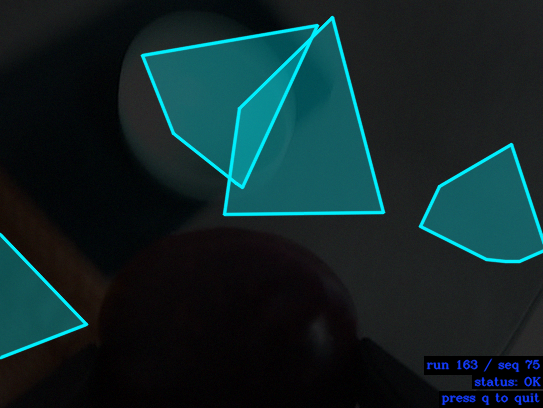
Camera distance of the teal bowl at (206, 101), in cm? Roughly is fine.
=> 45 centimetres or so.
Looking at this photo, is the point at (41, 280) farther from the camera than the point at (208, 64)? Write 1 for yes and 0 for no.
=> 0
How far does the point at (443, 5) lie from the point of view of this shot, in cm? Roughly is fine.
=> Close to 61 centimetres.
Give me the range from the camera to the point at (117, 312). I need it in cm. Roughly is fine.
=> It's 12 centimetres away.
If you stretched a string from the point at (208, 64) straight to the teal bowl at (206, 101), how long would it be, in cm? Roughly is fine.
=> Best guess: 3 centimetres.
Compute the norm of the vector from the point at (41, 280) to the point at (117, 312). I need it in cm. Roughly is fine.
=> Straight line: 24 centimetres.
